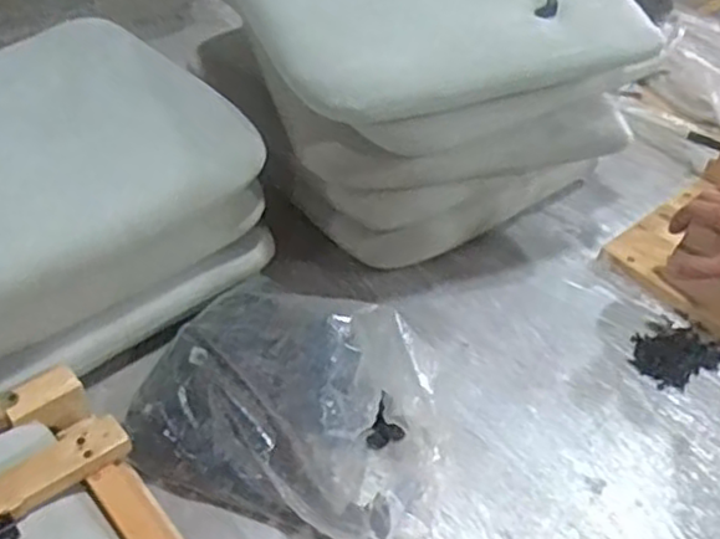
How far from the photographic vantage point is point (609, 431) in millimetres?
818

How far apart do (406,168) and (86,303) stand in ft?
1.19

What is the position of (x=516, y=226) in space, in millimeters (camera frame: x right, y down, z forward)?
(196, -53, 1030)

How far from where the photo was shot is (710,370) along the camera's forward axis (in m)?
0.88

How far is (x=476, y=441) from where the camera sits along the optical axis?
0.80 m

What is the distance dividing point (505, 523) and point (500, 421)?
110 mm

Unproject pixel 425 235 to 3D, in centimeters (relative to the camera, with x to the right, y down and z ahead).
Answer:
(7.5, -3.9, 93.6)

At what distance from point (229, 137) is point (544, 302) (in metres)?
0.41

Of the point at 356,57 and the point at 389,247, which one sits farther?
the point at 389,247

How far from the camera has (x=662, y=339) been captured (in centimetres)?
90.6

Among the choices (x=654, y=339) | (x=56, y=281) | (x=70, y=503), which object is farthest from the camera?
(x=654, y=339)

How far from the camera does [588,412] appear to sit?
32.71 inches

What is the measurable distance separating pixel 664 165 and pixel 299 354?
67.7 centimetres

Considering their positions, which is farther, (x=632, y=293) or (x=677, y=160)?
(x=677, y=160)

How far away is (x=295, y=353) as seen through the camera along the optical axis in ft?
2.33

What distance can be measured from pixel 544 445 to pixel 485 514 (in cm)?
10.1

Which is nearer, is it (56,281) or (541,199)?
(56,281)

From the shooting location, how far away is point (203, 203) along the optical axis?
2.618 feet

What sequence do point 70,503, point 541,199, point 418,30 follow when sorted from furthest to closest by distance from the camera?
point 541,199 → point 418,30 → point 70,503

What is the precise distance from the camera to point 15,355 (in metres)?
0.72

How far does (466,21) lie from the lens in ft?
2.66

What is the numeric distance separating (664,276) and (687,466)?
245 mm

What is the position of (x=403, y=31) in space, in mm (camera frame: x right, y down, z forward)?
(41, -231, 797)
